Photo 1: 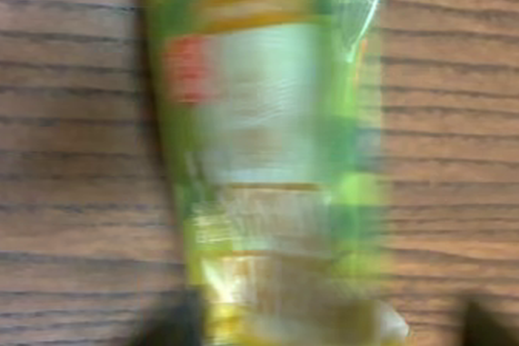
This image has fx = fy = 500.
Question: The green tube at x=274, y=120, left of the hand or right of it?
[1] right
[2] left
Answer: [2] left

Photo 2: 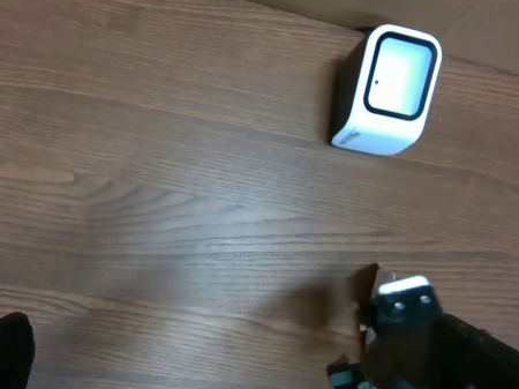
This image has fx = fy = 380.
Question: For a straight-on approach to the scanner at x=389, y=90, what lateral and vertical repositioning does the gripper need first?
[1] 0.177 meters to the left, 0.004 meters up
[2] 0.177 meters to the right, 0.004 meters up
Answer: [2] 0.177 meters to the right, 0.004 meters up

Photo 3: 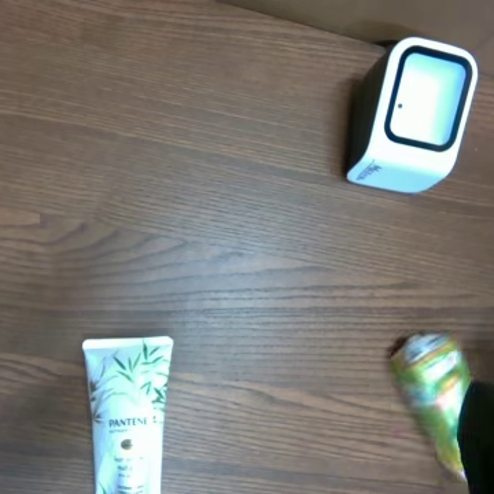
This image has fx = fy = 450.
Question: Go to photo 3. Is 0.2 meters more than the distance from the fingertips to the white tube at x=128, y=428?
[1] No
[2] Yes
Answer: [1] No

